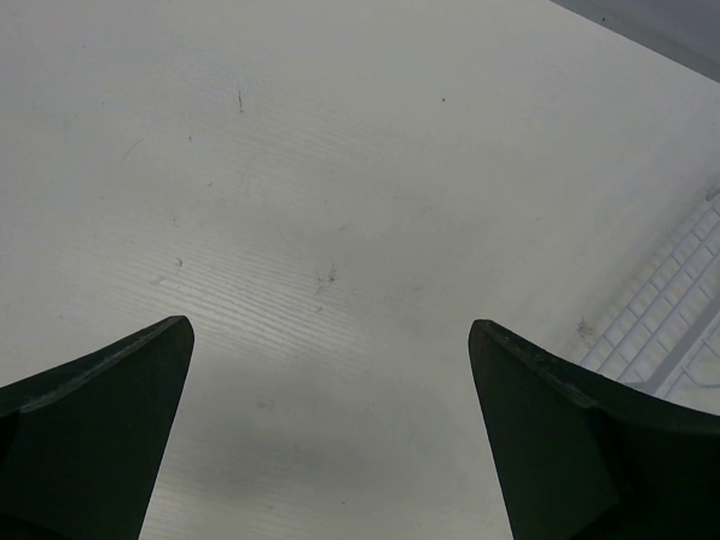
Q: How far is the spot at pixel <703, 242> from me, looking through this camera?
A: About 38.4 centimeters
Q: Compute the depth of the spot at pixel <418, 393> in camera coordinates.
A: About 31.0 centimeters
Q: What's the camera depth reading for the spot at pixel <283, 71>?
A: About 32.5 centimeters
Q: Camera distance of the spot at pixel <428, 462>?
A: About 30.5 centimeters
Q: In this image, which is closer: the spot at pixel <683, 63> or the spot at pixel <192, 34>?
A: The spot at pixel <192, 34>
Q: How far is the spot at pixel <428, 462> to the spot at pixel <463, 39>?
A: About 31.0 centimeters
